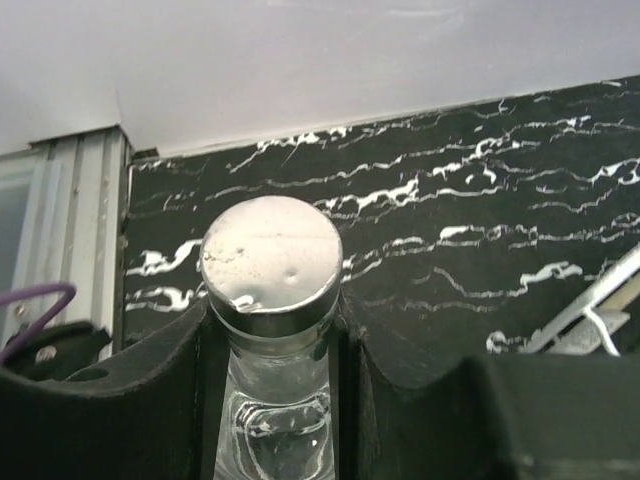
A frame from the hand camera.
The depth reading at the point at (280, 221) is 10.3 cm.
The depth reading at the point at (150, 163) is 43.6 cm.
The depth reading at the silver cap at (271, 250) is 9.8 cm.
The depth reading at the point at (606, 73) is 52.0 cm.
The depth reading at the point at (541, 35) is 46.4 cm.
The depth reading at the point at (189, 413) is 8.3 cm.
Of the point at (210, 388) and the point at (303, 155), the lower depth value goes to the point at (210, 388).
